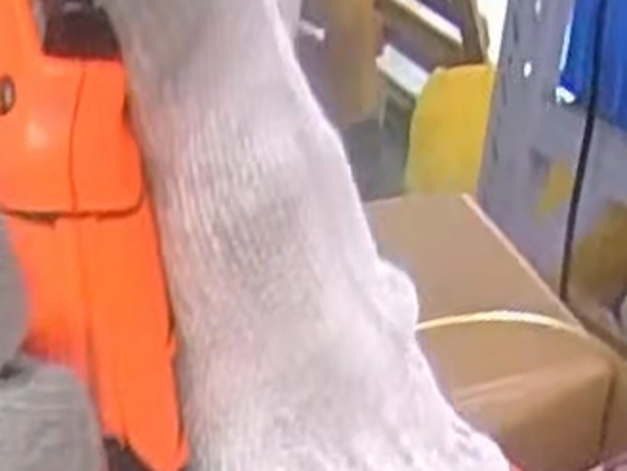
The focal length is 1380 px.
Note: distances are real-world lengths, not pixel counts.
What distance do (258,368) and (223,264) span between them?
1.5cm

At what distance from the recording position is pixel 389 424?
0.201 metres

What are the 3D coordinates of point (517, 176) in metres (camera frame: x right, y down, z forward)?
(0.235, -0.068, 1.583)

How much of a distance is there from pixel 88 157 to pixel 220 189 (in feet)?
0.061

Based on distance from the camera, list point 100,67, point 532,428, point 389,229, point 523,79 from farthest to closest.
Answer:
point 523,79, point 389,229, point 532,428, point 100,67

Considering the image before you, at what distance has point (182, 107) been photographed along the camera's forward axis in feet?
0.612

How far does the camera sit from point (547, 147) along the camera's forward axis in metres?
1.580

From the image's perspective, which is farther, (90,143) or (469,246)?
(469,246)

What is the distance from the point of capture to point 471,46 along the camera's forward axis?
2.868 metres

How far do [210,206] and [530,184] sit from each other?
1423mm

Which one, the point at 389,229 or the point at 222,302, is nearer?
the point at 222,302

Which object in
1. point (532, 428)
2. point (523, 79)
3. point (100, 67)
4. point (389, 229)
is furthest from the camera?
point (523, 79)

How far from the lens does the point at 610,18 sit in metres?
1.408

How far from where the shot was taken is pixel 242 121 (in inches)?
7.34

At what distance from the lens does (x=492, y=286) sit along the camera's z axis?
38.64 inches

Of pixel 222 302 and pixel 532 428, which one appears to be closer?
pixel 222 302

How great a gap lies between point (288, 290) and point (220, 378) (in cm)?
1.6

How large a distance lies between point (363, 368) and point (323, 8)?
99.92 inches

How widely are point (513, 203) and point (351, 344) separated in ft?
4.634

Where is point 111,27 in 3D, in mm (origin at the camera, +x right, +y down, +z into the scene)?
(-26, -27, 179)

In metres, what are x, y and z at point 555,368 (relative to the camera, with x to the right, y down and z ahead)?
(0.144, 0.079, 0.824)

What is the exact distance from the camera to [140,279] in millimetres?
193

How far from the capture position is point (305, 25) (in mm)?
2729
